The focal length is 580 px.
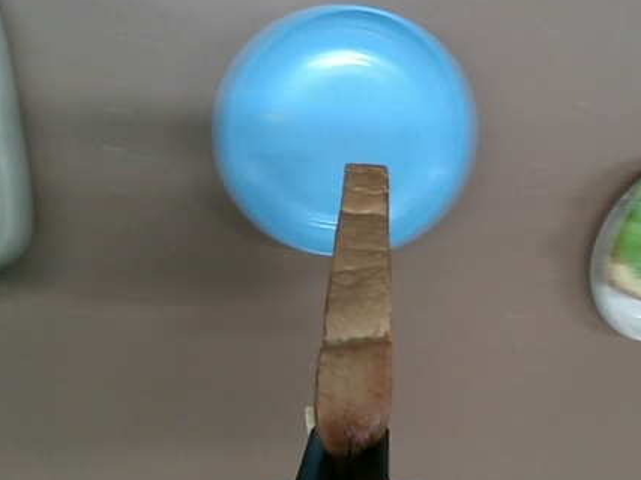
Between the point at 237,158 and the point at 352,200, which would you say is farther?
the point at 237,158

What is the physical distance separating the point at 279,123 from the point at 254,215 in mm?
76

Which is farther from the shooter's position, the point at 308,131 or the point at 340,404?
the point at 308,131

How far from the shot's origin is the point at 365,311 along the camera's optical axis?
16.0 cm

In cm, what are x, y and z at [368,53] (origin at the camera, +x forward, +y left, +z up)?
(45.5, -3.8, 14.7)

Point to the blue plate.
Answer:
(284, 123)

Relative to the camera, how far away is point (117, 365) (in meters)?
0.533

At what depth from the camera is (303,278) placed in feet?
1.726

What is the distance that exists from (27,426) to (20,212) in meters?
0.209

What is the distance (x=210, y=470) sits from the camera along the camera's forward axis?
585 mm

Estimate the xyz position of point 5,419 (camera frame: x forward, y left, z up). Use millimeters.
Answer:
(539, 274, -157)

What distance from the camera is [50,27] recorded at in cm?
43.5

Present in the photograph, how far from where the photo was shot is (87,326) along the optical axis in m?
0.517

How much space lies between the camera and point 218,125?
47.1 centimetres

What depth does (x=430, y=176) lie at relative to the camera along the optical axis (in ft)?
1.611

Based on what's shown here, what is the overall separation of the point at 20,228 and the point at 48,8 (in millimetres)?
162

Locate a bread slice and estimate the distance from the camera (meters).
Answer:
[358,309], 0.161 meters

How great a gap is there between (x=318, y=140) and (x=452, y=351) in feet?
0.832

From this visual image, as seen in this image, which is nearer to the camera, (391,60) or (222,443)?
(391,60)
